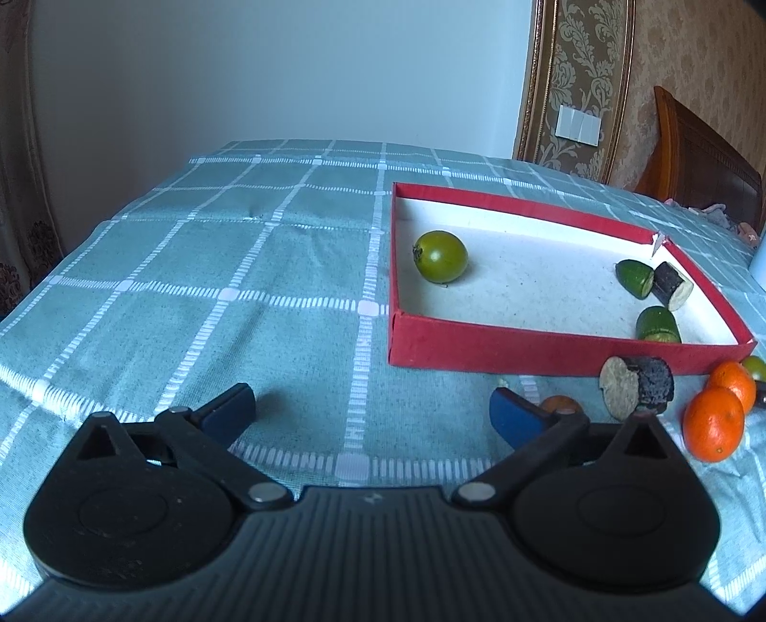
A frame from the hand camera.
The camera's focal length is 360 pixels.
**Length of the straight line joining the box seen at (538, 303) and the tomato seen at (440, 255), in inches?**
3.1 inches

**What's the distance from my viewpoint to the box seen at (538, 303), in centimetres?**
22.9 centimetres

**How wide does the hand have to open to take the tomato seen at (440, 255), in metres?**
0.034 metres

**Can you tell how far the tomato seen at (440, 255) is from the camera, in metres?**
0.219 metres

